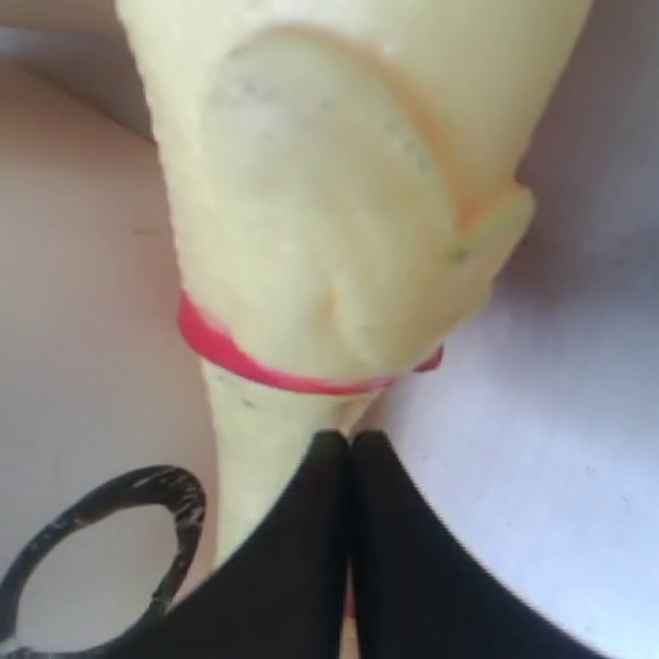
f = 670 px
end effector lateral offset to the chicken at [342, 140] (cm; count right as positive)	-0.2
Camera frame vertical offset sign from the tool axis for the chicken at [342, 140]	up
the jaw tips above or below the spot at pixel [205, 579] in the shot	above
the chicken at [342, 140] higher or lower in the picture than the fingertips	higher
